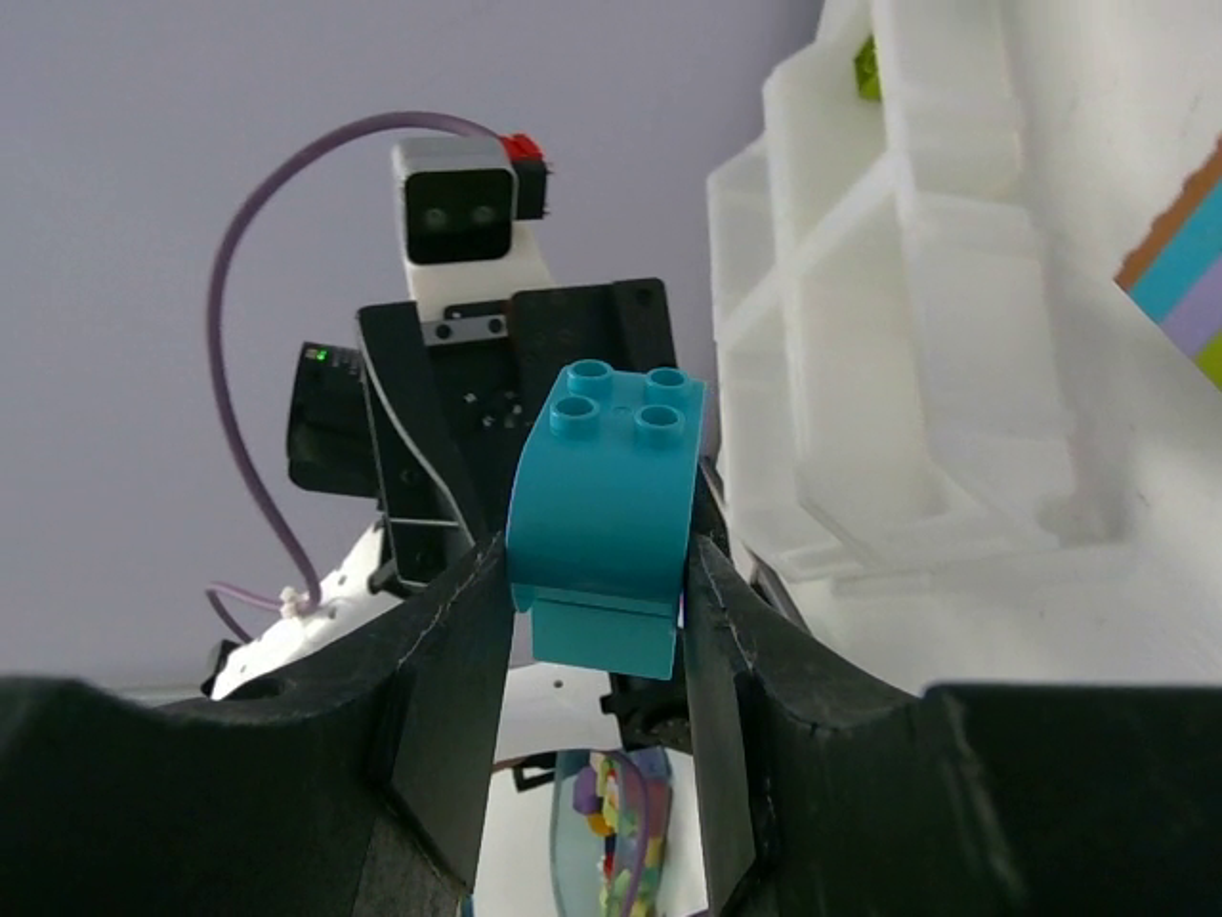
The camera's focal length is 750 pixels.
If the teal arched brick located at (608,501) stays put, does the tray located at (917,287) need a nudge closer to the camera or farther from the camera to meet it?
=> closer
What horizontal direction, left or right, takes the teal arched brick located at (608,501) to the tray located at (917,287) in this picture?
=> right
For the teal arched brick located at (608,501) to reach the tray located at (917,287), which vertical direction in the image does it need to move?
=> up
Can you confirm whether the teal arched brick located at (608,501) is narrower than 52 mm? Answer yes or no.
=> Yes.
